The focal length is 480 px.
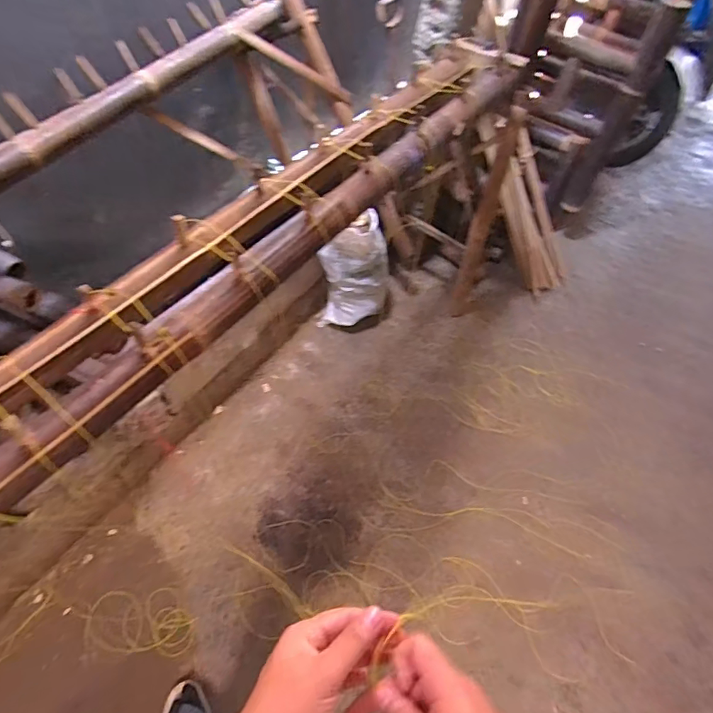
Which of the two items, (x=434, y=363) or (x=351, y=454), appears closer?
(x=351, y=454)

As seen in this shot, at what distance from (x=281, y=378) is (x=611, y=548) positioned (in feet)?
3.86

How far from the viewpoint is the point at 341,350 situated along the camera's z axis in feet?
6.02

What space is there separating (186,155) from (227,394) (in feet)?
2.91

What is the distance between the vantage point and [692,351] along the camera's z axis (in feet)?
6.04

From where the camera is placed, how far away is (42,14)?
1.14m

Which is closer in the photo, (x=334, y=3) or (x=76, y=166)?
(x=76, y=166)

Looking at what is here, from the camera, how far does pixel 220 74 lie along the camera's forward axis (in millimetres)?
1680

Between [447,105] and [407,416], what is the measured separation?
95.8 cm

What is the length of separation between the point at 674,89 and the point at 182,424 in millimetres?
2514

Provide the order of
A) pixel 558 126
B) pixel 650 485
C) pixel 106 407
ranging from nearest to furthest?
1. pixel 106 407
2. pixel 650 485
3. pixel 558 126

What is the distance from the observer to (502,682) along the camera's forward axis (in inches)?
47.91

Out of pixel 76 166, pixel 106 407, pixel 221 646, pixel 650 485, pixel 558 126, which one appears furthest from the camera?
pixel 558 126

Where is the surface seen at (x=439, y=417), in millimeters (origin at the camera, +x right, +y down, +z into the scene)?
(289, 215, 1683)

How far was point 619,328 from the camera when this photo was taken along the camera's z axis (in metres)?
1.92

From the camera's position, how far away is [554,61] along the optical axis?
5.745 ft

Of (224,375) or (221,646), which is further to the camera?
(224,375)

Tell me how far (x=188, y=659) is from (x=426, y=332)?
1267 millimetres

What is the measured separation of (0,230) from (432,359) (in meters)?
1.37

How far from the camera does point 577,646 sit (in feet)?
4.30

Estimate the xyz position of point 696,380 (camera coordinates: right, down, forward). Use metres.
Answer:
(1.242, 0.087, 1.758)

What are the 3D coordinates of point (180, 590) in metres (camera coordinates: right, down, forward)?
(-0.485, 0.643, 1.324)

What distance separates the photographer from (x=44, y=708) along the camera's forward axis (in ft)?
3.81
